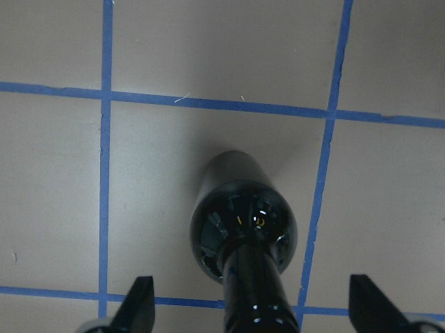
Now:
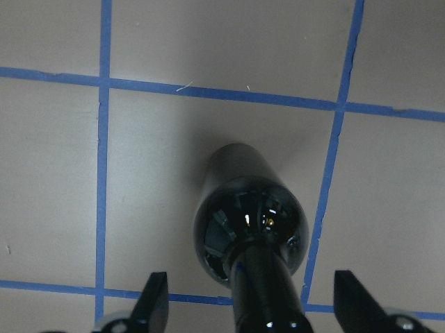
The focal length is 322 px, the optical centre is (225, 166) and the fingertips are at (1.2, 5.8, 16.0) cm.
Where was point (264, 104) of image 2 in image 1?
[258, 113]
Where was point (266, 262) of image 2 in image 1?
[255, 259]
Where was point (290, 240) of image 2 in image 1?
[280, 239]
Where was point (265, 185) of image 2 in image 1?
[256, 188]
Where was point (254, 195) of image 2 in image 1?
[246, 197]
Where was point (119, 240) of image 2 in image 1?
[121, 246]
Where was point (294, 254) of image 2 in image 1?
[283, 253]
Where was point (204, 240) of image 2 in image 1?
[199, 240]
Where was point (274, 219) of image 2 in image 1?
[264, 219]
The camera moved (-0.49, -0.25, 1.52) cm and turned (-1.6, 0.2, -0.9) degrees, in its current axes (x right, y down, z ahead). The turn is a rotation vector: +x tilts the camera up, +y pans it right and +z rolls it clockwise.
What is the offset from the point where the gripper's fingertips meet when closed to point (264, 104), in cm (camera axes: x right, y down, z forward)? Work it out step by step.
Match in image 1: (258, 113)
Lens distortion: small
Corrected for the turn = (258, 113) rotated by (1.6, -0.2, 0.9) degrees = (258, 104)
Shift in x = 258 - 264 = -6 px, too small to triangulate
Depth by eye: about 33.0 cm
Right of the camera = (x - centre x) * depth / focal length = (264 - 225) * 33.0 / 322 = 4.0 cm
Down from the camera = (y - centre y) * depth / focal length = (104 - 166) * 33.0 / 322 = -6.4 cm
From the fingertips = (right, down, depth) - fingertips = (4.0, -6.4, 33.0) - (1.2, 5.8, 16.0) = (2.8, -12.2, 17.0) cm
Between the fingers? no
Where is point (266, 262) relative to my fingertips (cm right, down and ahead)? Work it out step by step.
Match in image 1: (255, 259)
Lens distortion: small
Corrected for the turn = (255, 259) rotated by (1.6, -0.2, 0.9) degrees = (252, 250)
Shift in x = 252 - 266 = -14 px
Pixels from centre = 252 - 225 = 27 px
Depth = (focal length * move right - pixels from centre * move ahead) / shift = (322 * (-0.49) - 27 * 1.52) / (-14) = (-157.78 - 41.04) / (-14) = -198.82 / (-14) = 14.2 cm
Right of the camera = (x - centre x) * depth / focal length = (266 - 225) * 14.2 / 322 = 1.8 cm
Down from the camera = (y - centre y) * depth / focal length = (262 - 166) * 14.2 / 322 = 4.2 cm
From the fingertips = (right, down, depth) - fingertips = (1.8, 4.2, 14.2) - (1.2, 5.8, 16.0) = (0.6, -1.6, -1.8) cm
Between the fingers? maybe
